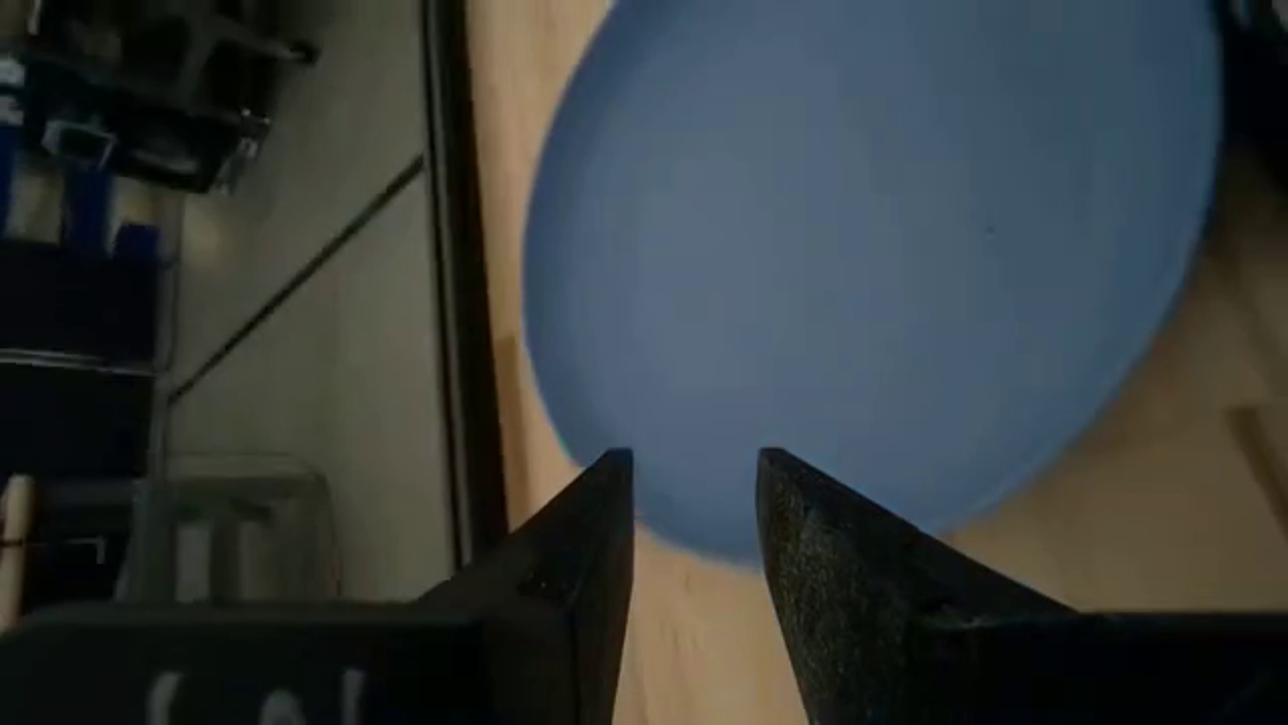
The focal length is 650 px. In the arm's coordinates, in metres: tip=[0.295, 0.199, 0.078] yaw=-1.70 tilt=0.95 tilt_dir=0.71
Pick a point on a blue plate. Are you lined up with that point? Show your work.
Blue plate: pixel (870, 198)
Spot straight below the gripper: (914, 492)
Offset right in the picture ≈ -0.002 m
Offset up in the picture ≈ 0.078 m
Picture right, in the arm's axes = (cos(yaw), sin(yaw)) = (cos(-1.70), sin(-1.70)) = (-0.129, -0.992)
Picture up, in the arm's axes = (-sin(yaw), cos(yaw)) = (0.992, -0.129)
Move = offset right × picture right + offset up × picture up = -0.002 × (-0.129, -0.992) + 0.078 × (0.992, -0.129) = (0.078, -0.008) m
Goal = tip + move = (0.295, 0.199) + (0.078, -0.008) = (0.373, 0.191) m
Length of the move = √(0.078² + (-0.008)²) = 0.078 m
Lined up (within 0.02 m)? 0.078 ≥ 0.02, so no
